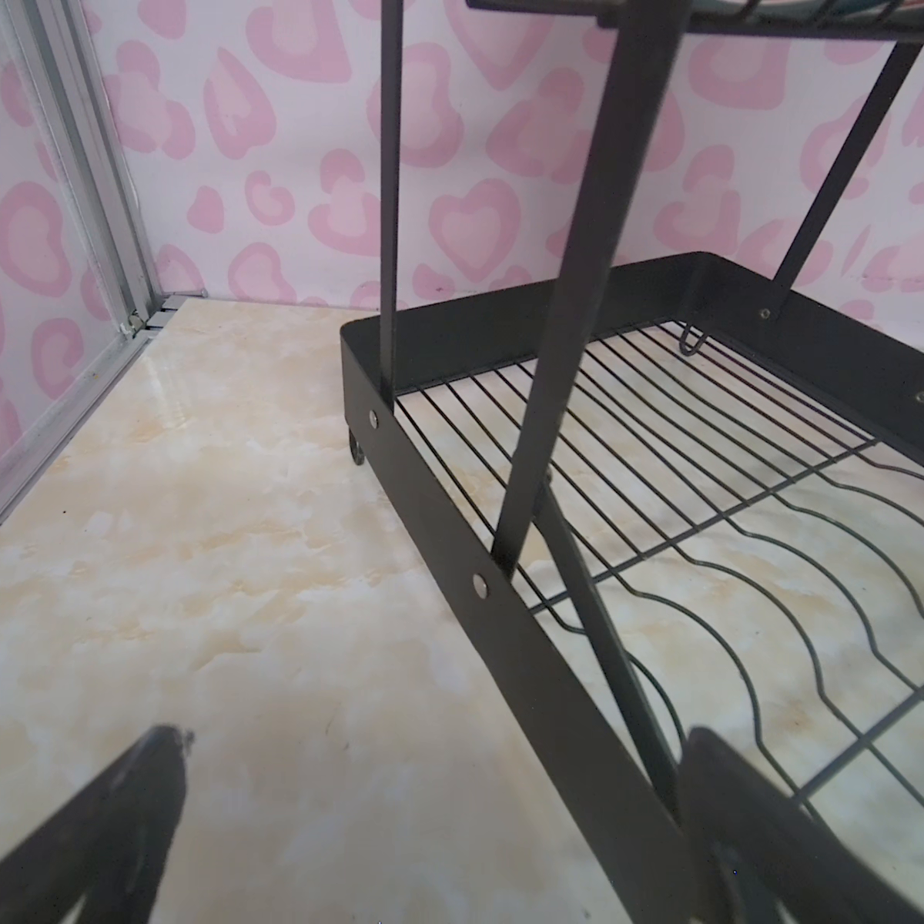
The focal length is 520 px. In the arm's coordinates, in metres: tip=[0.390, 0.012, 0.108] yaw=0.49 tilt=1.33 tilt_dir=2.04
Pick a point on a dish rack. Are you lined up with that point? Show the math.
Dish rack: pixel (857, 563)
Going straight down, the gripper lands at: (409, 895)
Gap right in the picture ≈ 0.220 m
Gap up in the picture ≈ 0.123 m
Picture right, in the arm's axes = (cos(yaw), sin(yaw)) = (cos(0.49), sin(0.49)) = (0.882, 0.471)
Picture up, in the arm's axes = (-sin(yaw), cos(yaw)) = (-0.471, 0.882)
Move = gap right * picture right + gap up * picture up = 0.220 * (0.882, 0.471) + 0.123 * (-0.471, 0.882) = (0.136, 0.212) m
Target = tip + move = (0.390, 0.012) + (0.136, 0.212) = (0.526, 0.224) m
Length of the move = sqrt(0.136^2 + 0.212^2) = 0.252 m
Lined up (within 0.02 m)? 0.252 >= 0.02, so no
